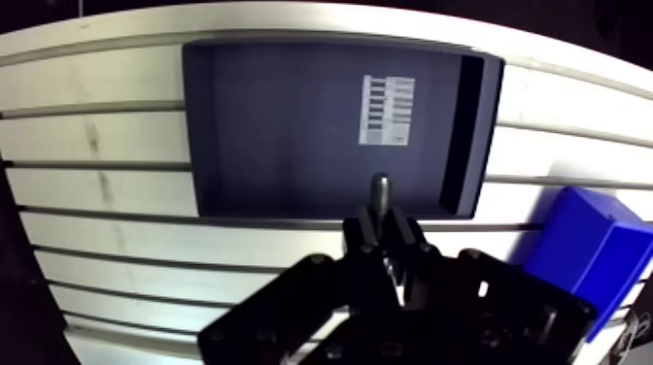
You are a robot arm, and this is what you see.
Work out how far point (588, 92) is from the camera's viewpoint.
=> 9.8 inches
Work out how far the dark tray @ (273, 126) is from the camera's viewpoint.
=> 10.2 inches
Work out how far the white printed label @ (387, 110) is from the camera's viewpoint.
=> 10.0 inches
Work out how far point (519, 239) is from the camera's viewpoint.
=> 12.5 inches
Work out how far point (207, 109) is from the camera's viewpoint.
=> 9.6 inches
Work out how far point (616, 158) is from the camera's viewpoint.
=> 10.9 inches
